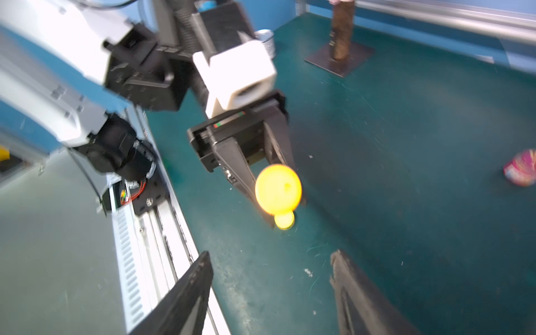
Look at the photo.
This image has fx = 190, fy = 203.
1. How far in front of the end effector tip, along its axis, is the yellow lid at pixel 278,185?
5.0 centimeters
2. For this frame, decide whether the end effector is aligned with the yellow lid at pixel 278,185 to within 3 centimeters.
yes
